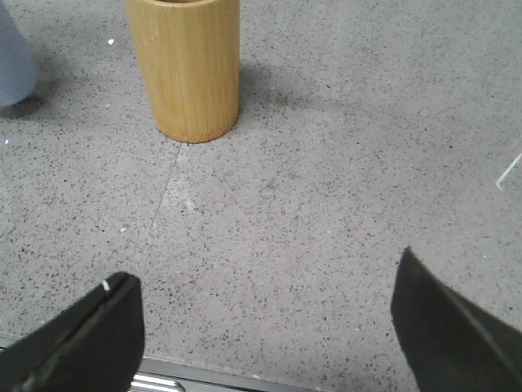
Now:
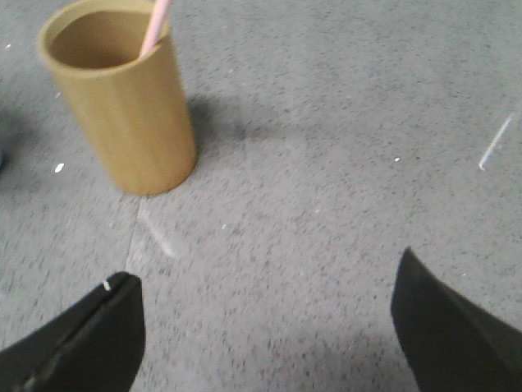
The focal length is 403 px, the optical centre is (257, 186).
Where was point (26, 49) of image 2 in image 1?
out of view
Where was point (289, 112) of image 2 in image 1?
[330, 87]
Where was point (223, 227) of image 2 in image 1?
[258, 180]
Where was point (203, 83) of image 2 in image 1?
[250, 50]
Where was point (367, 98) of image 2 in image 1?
[407, 85]
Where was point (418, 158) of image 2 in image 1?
[451, 147]
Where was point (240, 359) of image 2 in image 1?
[262, 299]
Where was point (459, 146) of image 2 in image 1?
[491, 141]
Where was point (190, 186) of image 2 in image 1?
[229, 139]
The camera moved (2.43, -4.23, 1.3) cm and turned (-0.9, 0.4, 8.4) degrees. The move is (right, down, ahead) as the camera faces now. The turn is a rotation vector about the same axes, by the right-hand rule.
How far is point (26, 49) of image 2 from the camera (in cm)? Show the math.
Match in image 1: out of view, so can't triangulate
Depth by eye ≈ 45.8 cm
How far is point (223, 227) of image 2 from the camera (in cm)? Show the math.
Match in image 1: (258, 180)
Lens distortion: small
Without the rotation = (258, 180) rotated by (0.9, -0.4, -8.4) degrees = (254, 174)
Shift in y = 174 - 227 = -53 px
Pixels from centre = 174 - 186 = -12 px
Depth = (focal length · move down - pixels from centre · move ahead) / shift = (403 · (-4.23) - (-12) · 1.3) / (-53) = (-1704.69 - (-15.6)) / (-53) = -1689.09 / (-53) = 31.9 cm
